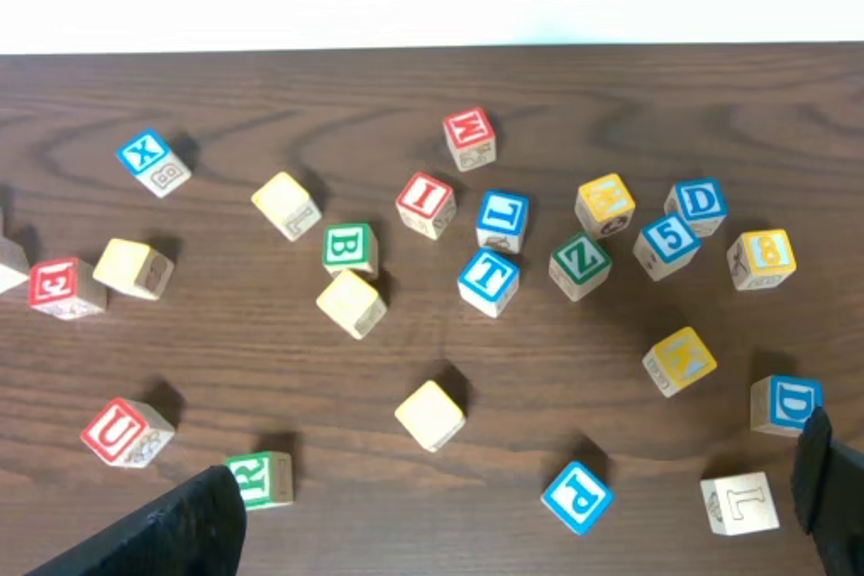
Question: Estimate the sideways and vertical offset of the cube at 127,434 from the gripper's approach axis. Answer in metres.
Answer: 0.23 metres left / 0.14 metres down

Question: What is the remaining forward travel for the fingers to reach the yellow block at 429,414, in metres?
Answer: 0.20 metres

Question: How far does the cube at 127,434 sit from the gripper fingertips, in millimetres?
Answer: 328 millimetres

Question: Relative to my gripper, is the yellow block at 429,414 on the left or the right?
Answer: left

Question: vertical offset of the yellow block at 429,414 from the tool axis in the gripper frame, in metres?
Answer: 0.13 metres down

